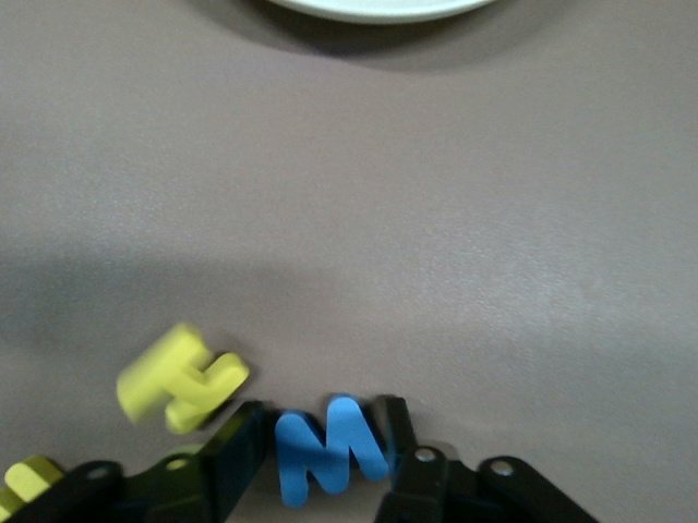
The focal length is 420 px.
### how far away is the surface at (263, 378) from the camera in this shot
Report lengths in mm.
155 millimeters

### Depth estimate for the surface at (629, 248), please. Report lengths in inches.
6.6 inches

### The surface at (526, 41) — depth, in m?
0.169 meters

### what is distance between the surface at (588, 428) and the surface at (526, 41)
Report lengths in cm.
15.5 centimeters

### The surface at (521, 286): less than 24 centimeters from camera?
yes

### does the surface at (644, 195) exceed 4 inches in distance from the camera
yes

